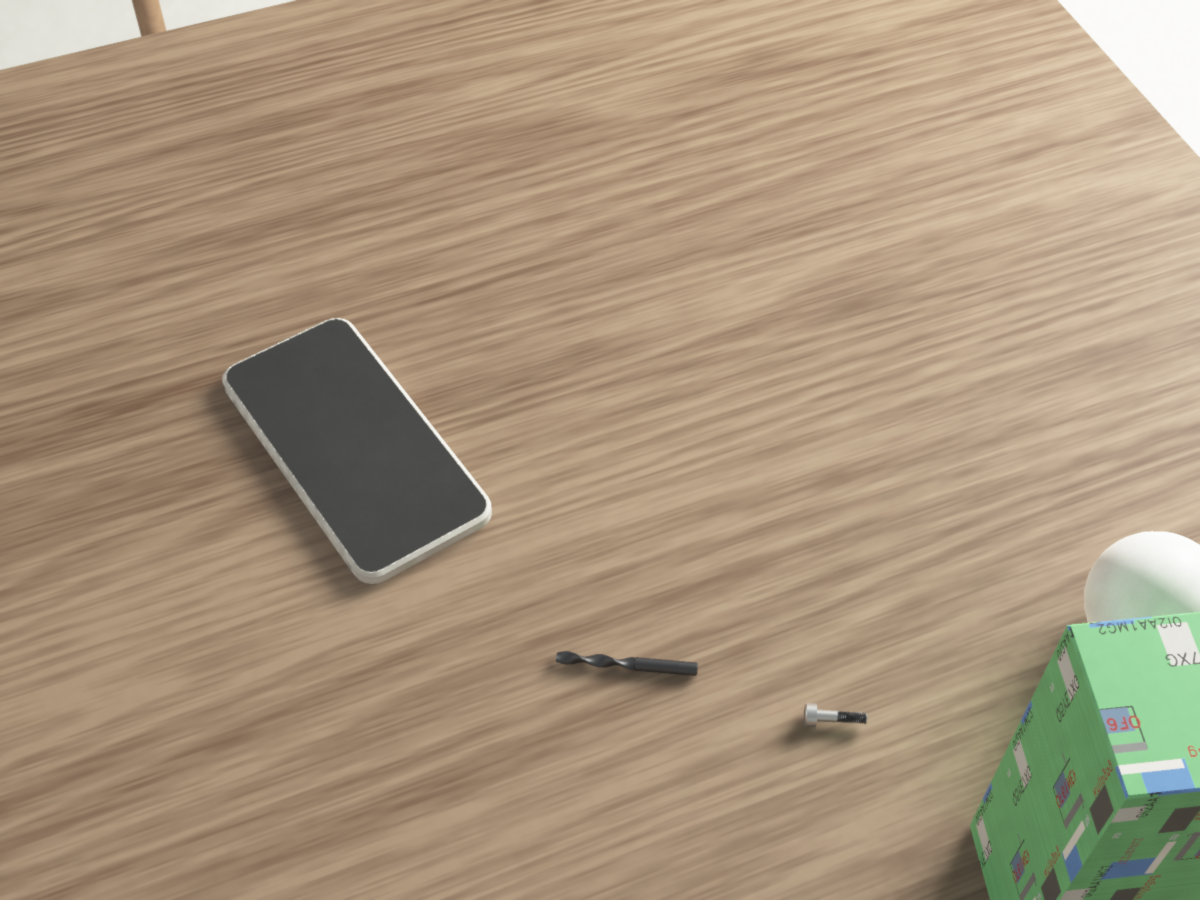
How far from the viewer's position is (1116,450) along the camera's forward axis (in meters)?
0.752

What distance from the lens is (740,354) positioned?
783 millimetres

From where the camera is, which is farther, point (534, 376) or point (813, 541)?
point (534, 376)

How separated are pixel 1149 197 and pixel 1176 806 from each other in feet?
1.487

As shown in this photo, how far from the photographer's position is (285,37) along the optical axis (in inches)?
36.19

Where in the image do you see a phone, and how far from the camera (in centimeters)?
[356,450], 73.4 centimeters

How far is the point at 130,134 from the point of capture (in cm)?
86.9

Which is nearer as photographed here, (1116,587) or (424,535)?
(1116,587)

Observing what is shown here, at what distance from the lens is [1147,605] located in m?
0.643

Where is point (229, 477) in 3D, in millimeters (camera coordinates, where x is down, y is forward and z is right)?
(13, 734, -169)

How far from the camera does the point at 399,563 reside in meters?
0.699

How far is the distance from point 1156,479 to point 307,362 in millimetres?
400

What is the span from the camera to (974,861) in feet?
2.066

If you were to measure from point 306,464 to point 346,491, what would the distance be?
24 millimetres

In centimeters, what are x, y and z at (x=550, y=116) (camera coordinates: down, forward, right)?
(-18.3, 88.3, -2.7)

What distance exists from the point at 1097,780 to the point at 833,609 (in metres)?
0.208

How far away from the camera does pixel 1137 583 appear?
25.44 inches

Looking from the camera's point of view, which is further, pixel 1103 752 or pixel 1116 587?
pixel 1116 587
